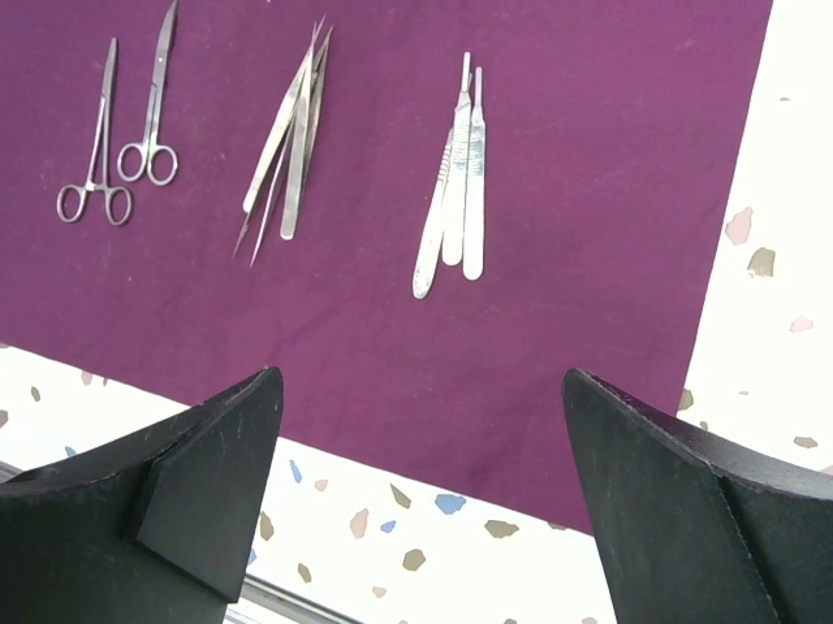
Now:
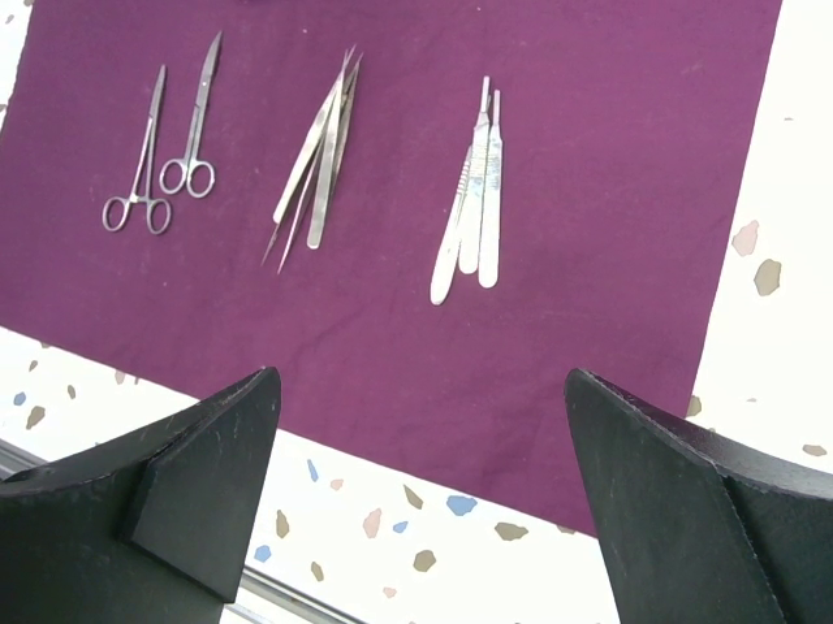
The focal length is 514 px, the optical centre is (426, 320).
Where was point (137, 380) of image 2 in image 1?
[105, 381]
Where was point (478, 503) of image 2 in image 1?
[467, 501]
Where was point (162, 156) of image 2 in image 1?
[118, 140]
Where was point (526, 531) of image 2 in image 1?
[516, 528]
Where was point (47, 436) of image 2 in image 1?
[14, 441]
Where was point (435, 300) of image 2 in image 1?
[418, 294]
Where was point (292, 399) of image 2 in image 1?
hidden
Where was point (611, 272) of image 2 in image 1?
[600, 262]
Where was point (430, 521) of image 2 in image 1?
[418, 520]
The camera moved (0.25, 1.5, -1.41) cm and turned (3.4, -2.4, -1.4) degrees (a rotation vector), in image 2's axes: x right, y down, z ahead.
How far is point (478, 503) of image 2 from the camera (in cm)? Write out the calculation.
Match in image 1: (467, 501)
Lens distortion: small
With the camera's turn undone = (467, 501) rotated by (-3.4, 2.4, 1.4) degrees = (485, 538)
Parallax in y = 538 - 503 = 35 px
Pixels from centre = 538 - 320 = 218 px
Depth = (focal length * move down - pixels from centre * move ahead) / parallax = (514 * 1.5 - 218 * (-1.41)) / 35 = (771 - (-307.38)) / 35 = 1078.38 / 35 = 30.8 cm
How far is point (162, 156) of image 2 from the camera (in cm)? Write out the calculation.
Match in image 1: (118, 140)
Lens distortion: small
With the camera's turn undone = (118, 140) rotated by (-3.4, 2.4, 1.4) degrees = (156, 170)
Parallax in y = 170 - 156 = 14 px
Pixels from centre = 170 - 320 = -150 px
Depth = (focal length * move down - pixels from centre * move ahead) / parallax = (514 * 1.5 - (-150) * (-1.41)) / 14 = (771 - 211.5) / 14 = 559.5 / 14 = 40.0 cm
